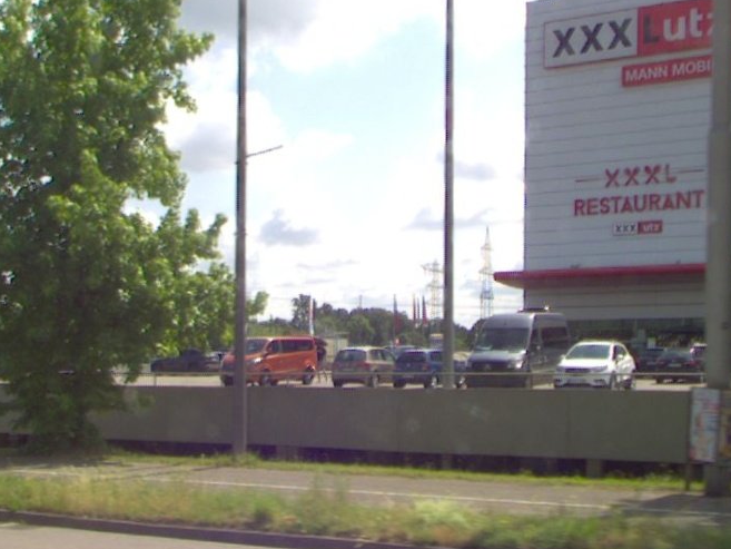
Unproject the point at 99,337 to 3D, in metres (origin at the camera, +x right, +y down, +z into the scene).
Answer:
(-4.92, 1.13, 19.87)

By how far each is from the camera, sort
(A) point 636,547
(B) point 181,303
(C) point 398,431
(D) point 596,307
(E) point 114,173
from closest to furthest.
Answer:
(A) point 636,547
(B) point 181,303
(E) point 114,173
(C) point 398,431
(D) point 596,307

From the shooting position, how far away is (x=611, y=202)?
245 ft

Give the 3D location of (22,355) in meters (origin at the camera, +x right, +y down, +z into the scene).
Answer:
(-6.35, 1.44, 19.81)

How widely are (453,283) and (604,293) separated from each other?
53.5 metres

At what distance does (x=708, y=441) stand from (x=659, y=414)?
702cm

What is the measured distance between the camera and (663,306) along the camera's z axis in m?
72.6

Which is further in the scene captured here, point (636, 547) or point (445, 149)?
point (445, 149)

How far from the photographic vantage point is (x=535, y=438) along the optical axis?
839 inches

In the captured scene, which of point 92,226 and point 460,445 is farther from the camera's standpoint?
point 460,445

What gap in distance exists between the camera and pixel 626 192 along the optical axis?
7437 centimetres

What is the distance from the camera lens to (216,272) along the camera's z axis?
20.0 metres

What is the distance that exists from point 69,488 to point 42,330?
6941 mm

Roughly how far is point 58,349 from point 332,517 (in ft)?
34.8

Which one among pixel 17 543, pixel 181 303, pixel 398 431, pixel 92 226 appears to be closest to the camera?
pixel 17 543

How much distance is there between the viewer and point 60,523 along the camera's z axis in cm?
1215

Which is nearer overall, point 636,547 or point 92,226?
point 636,547

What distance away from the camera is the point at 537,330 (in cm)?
3586

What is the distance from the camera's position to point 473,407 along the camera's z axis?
21978 millimetres

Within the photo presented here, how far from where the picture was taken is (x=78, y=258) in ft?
61.6

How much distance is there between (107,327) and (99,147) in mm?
3273

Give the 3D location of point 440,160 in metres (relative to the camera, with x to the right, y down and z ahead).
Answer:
(1.51, -2.26, 23.36)

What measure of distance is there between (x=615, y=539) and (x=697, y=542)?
2.27 feet
